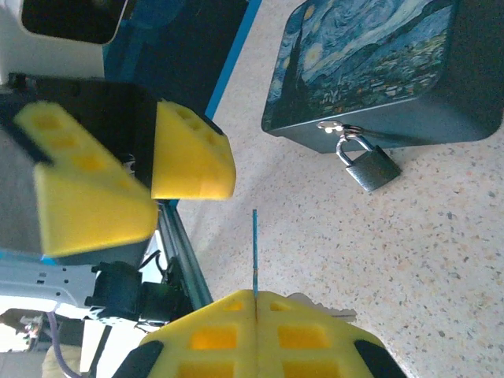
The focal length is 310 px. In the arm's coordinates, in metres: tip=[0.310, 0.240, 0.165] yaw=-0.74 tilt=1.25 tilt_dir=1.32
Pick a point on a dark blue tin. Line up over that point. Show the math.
Dark blue tin: at (370, 63)
Spot straight below the gripper: (485, 334)
Error right in the image ~ 0.018 m, ignoring height (the point only appears left of the landing spot because of the viewpoint)
Error up in the image ~ 0.152 m
Image right, in the arm's axes = (cos(yaw), sin(yaw)) = (cos(-0.74), sin(-0.74)) = (0.738, -0.674)
Image up, in the arm's axes = (-sin(yaw), cos(yaw)) = (0.674, 0.738)
Move = error right * image right + error up * image up = 0.018 * (0.738, -0.674) + 0.152 * (0.674, 0.738) = (0.116, 0.100) m
New position = tip + move = (0.310, 0.240) + (0.116, 0.100) = (0.426, 0.340) m
Length of the move = sqrt(0.116**2 + 0.100**2) = 0.153 m
Lined up already (within 0.02 m)? 0.153 >= 0.02, so no
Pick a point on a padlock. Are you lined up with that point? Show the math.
Padlock: at (372, 168)
Spot straight below the gripper: (485, 334)
Error right in the image ~ -0.030 m
Error up in the image ~ 0.120 m
Image right, in the arm's axes = (cos(yaw), sin(yaw)) = (cos(-0.74), sin(-0.74)) = (0.738, -0.674)
Image up, in the arm's axes = (-sin(yaw), cos(yaw)) = (0.674, 0.738)
Move = error right * image right + error up * image up = -0.030 * (0.738, -0.674) + 0.120 * (0.674, 0.738) = (0.059, 0.109) m
New position = tip + move = (0.310, 0.240) + (0.059, 0.109) = (0.369, 0.349) m
Length of the move = sqrt(0.059**2 + 0.109**2) = 0.124 m
Lined up (within 0.02 m)? 0.124 >= 0.02, so no
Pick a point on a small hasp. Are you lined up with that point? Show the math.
Small hasp: at (335, 126)
Spot straight below the gripper: (485, 334)
Error right in the image ~ -0.027 m
Error up in the image ~ 0.139 m
Image right, in the arm's axes = (cos(yaw), sin(yaw)) = (cos(-0.74), sin(-0.74)) = (0.738, -0.674)
Image up, in the arm's axes = (-sin(yaw), cos(yaw)) = (0.674, 0.738)
Move = error right * image right + error up * image up = -0.027 * (0.738, -0.674) + 0.139 * (0.674, 0.738) = (0.074, 0.121) m
New position = tip + move = (0.310, 0.240) + (0.074, 0.121) = (0.384, 0.361) m
Length of the move = sqrt(0.074**2 + 0.121**2) = 0.142 m
Lined up (within 0.02 m)? 0.142 >= 0.02, so no
